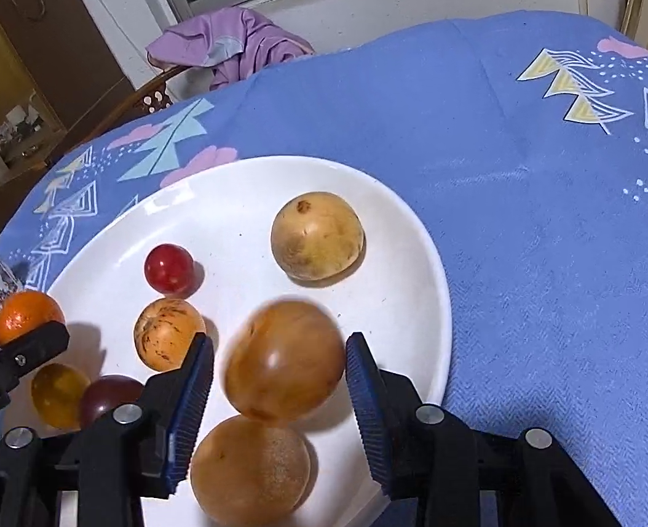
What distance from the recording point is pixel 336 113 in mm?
310

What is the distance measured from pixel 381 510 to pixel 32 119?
164.4 centimetres

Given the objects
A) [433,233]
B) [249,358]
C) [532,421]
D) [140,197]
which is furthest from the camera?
[140,197]

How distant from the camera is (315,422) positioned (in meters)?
0.147

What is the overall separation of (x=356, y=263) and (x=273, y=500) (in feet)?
0.391

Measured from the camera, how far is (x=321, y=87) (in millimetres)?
349

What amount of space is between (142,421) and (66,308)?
0.669 ft

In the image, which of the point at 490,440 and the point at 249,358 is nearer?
the point at 490,440

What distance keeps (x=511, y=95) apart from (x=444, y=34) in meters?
0.157

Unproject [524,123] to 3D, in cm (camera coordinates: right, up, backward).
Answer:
(15.2, 10.1, -24.1)

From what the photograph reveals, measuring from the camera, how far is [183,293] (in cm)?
21.7

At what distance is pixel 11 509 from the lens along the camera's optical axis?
0.038 m

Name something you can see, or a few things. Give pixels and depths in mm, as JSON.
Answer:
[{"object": "blurred brown fruit", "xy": [284, 359], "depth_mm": 106}]

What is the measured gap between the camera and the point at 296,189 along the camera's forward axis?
8.87 inches

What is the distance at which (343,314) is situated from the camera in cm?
17.9

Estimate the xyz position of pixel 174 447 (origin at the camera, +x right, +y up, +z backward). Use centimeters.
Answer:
(-3.0, -3.9, -6.8)

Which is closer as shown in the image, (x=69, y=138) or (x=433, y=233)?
(x=433, y=233)

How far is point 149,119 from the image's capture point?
459 millimetres
